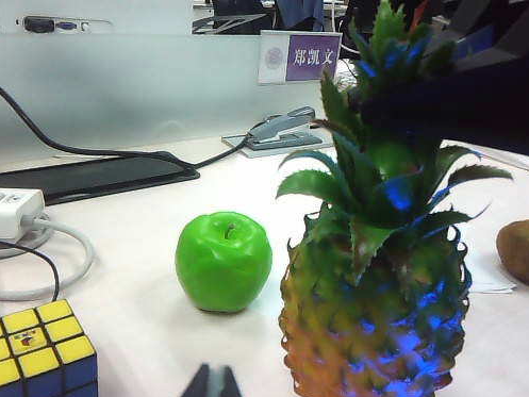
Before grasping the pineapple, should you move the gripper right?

Yes.

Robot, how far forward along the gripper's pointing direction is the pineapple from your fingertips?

Approximately 0.117 m.

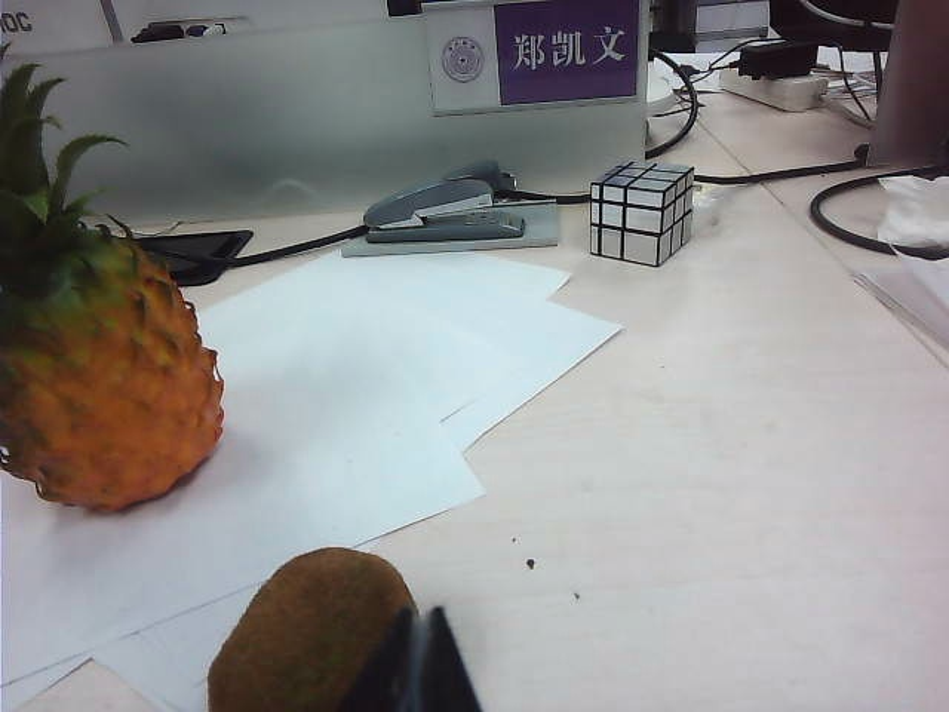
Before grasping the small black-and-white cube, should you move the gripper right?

Yes.

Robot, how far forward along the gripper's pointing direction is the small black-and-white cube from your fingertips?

Approximately 0.409 m.

